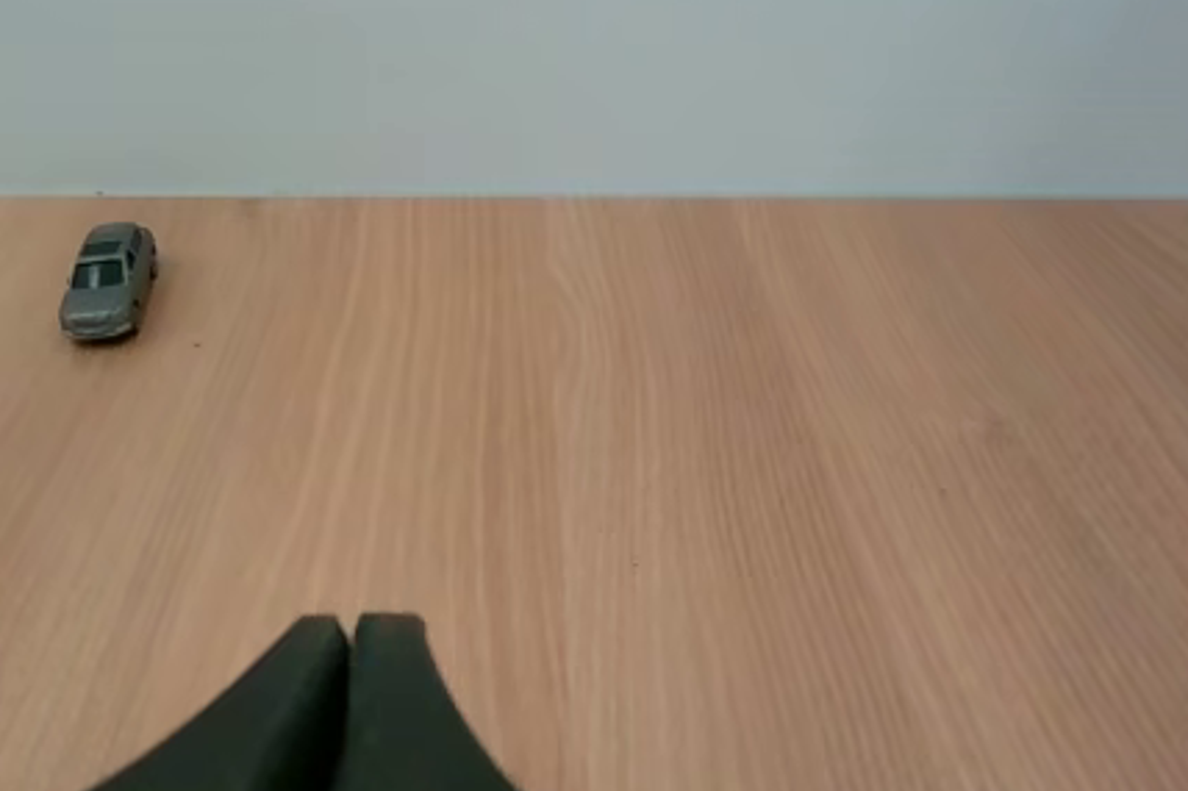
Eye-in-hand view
**Question:** Judging by the image, how wide do you think the car is?
**Answer:** 2.9cm.

